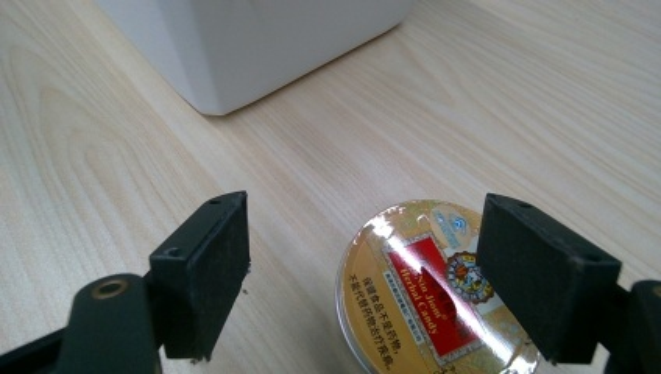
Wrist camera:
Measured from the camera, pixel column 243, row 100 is 17 cm away.
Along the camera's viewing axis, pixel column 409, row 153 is 18 cm out.
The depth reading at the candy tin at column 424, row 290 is 11 cm.
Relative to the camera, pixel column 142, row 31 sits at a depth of 17 cm.
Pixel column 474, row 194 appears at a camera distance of 17 cm.
